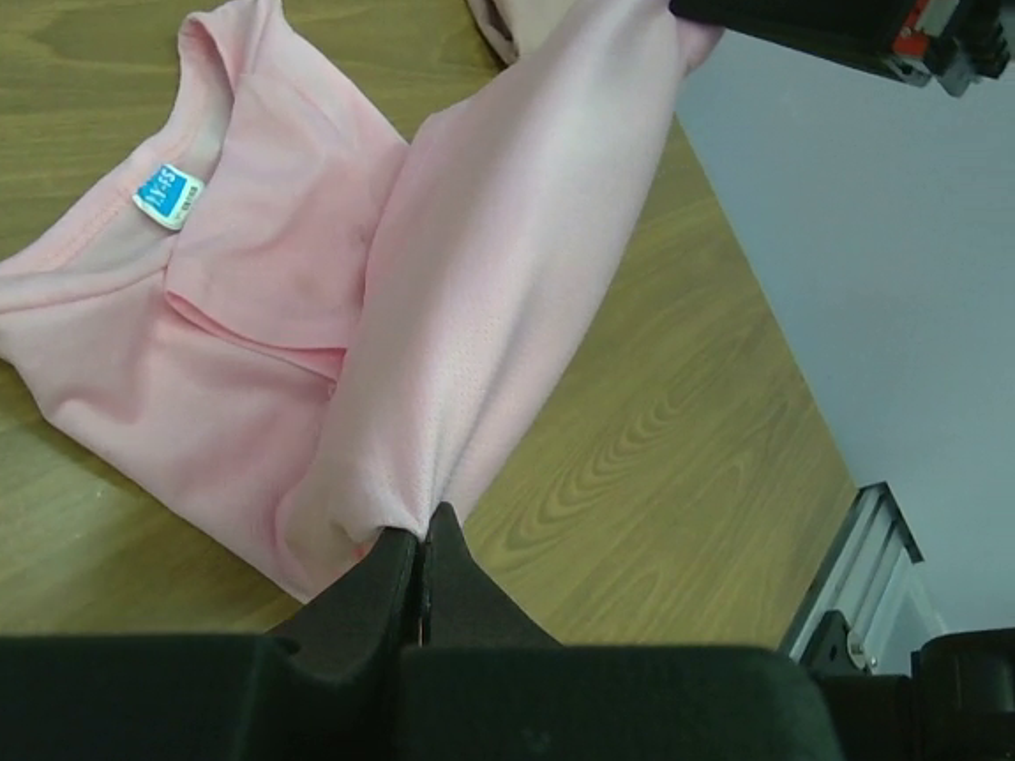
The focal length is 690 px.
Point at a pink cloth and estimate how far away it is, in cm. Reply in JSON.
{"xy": [318, 364], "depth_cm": 28.2}
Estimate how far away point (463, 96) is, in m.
0.437
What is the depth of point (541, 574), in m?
0.358
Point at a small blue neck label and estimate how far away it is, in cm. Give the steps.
Pixel: (170, 193)
Endpoints: (146, 182), (190, 207)
Size in the image = √((190 - 146)² + (207 - 182)²) = 51 px
Real size ≈ 1.9 cm
Distance from the camera = focal length × real size / size in the image = 690 × 1.9 / 51 = 25.7 cm
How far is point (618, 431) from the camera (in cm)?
43.9
